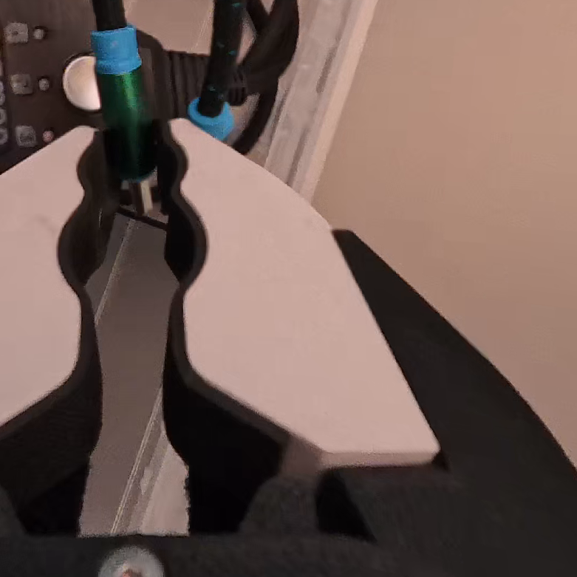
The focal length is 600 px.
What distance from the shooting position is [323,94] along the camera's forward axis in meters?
0.15

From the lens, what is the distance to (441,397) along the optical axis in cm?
8.0

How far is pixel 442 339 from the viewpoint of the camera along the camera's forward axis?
87 millimetres

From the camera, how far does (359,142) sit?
0.813 feet

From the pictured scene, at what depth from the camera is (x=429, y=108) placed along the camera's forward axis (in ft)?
0.82

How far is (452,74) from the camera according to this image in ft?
0.82

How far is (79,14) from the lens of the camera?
0.14 meters
